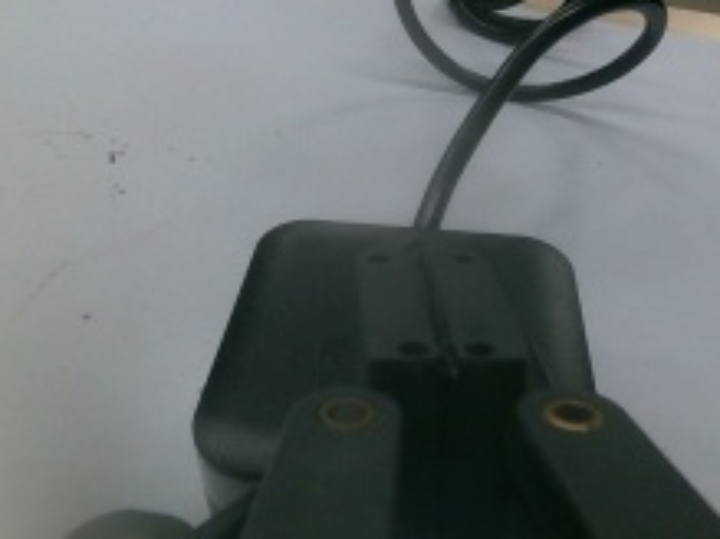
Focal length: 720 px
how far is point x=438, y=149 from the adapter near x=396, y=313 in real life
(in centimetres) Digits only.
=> 18.9
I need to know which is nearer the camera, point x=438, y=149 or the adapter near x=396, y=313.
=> adapter near x=396, y=313
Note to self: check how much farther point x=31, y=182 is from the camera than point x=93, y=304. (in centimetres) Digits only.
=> 4.8
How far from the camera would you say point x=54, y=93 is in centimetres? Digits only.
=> 30.3
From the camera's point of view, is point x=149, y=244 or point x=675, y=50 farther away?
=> point x=675, y=50
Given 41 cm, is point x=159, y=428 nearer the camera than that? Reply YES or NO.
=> YES
